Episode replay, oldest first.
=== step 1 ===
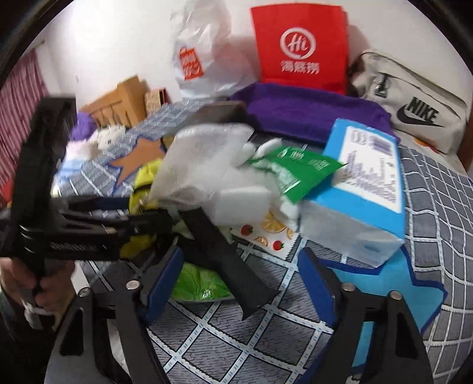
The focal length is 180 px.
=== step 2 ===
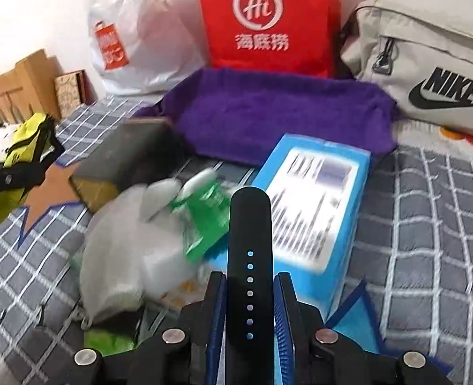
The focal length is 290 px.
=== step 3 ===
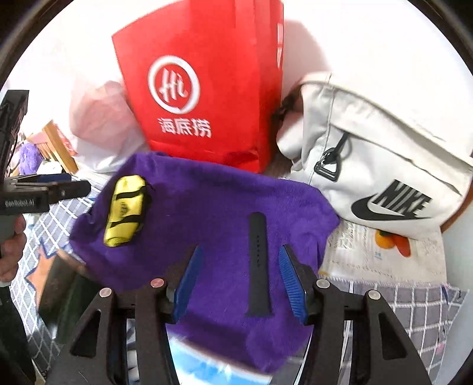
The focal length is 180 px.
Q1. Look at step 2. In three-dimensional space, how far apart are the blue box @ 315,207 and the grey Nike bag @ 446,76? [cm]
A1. 32.6 cm

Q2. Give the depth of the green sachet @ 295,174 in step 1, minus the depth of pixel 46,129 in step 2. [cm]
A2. -8.0 cm

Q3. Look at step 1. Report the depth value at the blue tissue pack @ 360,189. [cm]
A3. 11.8 cm

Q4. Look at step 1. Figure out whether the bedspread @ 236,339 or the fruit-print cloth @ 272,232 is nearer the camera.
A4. The bedspread

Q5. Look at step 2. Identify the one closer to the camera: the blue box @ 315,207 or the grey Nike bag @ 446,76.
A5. The blue box

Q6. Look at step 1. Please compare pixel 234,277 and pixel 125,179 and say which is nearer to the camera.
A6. Pixel 234,277

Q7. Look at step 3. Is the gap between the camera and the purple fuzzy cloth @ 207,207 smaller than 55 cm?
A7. Yep

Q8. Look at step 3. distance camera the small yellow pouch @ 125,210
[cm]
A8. 22.3 cm

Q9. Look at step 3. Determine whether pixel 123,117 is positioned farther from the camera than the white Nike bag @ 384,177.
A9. Yep

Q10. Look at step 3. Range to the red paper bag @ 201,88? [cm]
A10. 18.1 cm

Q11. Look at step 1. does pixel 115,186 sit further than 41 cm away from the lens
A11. Nope

